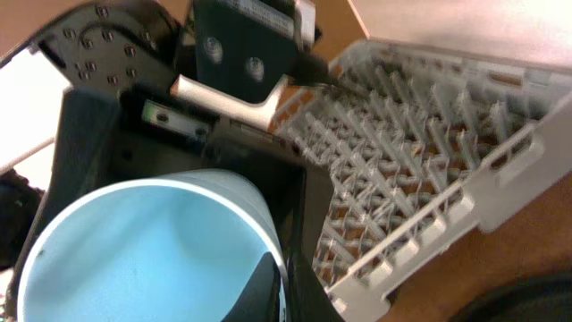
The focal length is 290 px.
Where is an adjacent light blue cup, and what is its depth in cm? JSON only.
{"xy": [146, 255], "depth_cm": 11.6}
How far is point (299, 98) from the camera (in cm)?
73.3
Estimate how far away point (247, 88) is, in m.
0.137
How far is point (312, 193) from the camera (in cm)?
14.5
